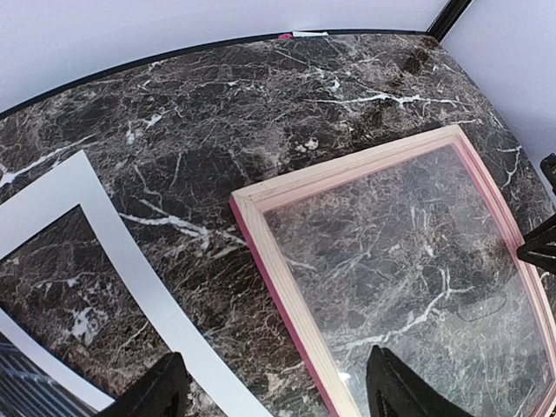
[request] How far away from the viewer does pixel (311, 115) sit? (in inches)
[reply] 12.2 inches
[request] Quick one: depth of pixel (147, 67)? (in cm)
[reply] 29.0 centimetres
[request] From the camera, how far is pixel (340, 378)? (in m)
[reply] 0.194 metres
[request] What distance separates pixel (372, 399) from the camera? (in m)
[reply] 0.081 metres
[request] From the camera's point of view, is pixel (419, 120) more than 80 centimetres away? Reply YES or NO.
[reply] NO
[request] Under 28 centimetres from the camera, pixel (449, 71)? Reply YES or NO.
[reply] NO
